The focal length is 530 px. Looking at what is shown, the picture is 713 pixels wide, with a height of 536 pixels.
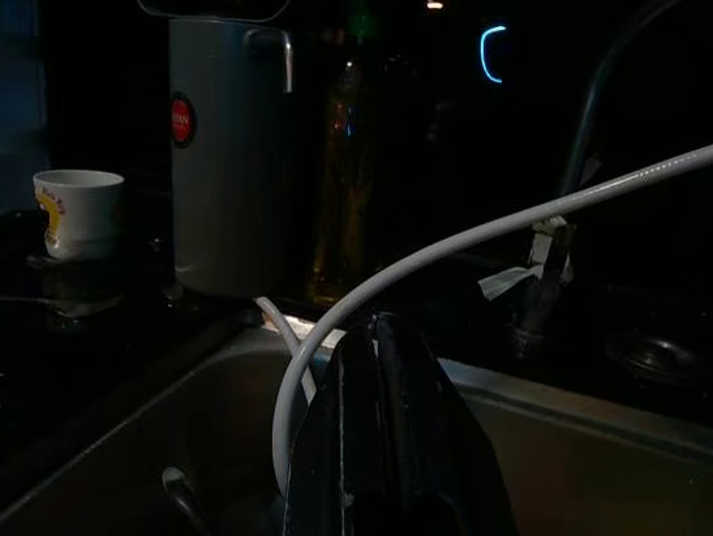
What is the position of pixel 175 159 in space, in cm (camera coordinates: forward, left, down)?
(47.0, 16.4, -9.8)

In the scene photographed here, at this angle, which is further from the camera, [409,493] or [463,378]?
[463,378]

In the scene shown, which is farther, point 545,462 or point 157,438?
point 545,462

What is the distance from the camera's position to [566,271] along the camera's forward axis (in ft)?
1.364

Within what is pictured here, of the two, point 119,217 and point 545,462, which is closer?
point 545,462

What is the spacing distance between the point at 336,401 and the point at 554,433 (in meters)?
0.400

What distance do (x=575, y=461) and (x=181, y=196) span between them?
0.399 metres

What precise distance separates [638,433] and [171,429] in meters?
0.356

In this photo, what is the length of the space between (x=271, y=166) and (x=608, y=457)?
0.358 meters

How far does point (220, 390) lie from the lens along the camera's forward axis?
449 millimetres

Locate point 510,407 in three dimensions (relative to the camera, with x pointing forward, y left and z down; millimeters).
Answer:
(438, -124, 113)

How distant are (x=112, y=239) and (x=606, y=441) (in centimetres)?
49.2

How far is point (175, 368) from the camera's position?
16.21 inches

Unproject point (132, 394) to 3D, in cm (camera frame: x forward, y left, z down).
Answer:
(36.7, 15.8, 8.8)

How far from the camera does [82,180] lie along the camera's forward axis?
552mm

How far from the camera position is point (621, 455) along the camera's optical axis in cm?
41.4

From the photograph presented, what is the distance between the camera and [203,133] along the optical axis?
0.438 metres

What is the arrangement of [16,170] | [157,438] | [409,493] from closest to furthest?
[409,493] < [157,438] < [16,170]

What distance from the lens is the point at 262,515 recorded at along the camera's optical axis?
0.502 meters

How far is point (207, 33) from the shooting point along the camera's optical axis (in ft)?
1.357

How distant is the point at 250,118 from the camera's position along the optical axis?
0.434 metres

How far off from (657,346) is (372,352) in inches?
18.24

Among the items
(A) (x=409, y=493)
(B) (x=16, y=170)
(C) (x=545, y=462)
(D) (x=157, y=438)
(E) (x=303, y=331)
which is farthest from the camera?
(B) (x=16, y=170)
